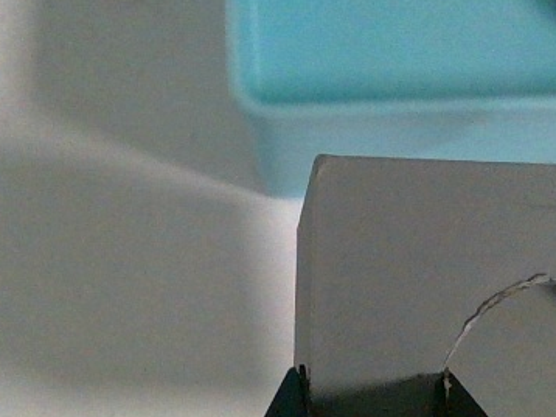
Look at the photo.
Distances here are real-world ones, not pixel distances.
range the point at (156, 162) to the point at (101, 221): 3.7 cm
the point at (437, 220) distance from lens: 10.4 cm
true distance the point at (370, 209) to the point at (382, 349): 2.4 cm
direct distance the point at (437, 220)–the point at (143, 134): 21.4 cm
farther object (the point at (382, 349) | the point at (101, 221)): The point at (101, 221)
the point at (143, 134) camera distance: 29.6 cm
